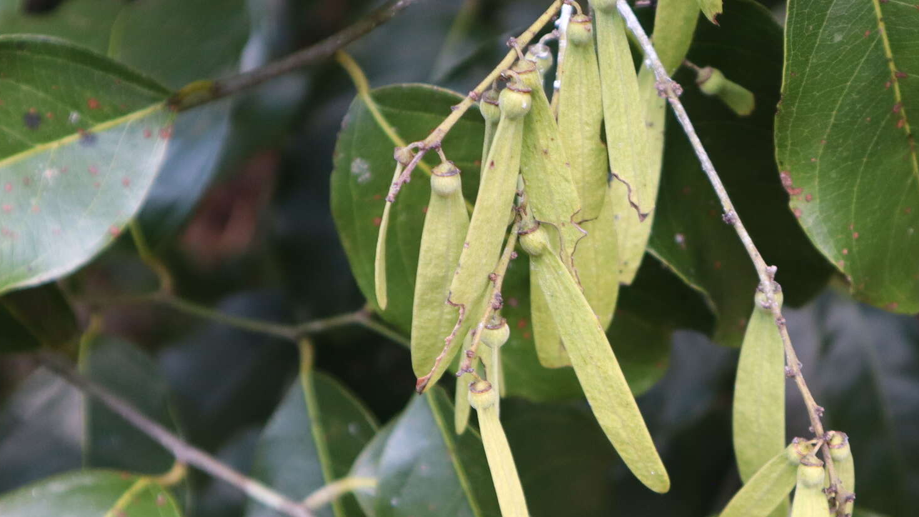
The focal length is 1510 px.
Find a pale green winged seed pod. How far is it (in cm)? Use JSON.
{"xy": [485, 227], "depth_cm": 20.5}
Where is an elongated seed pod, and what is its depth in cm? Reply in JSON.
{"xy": [627, 132], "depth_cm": 21.7}
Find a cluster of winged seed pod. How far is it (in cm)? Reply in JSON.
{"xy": [554, 237], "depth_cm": 21.3}
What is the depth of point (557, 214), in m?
0.210
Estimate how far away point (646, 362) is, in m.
0.281
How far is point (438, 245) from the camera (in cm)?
21.3
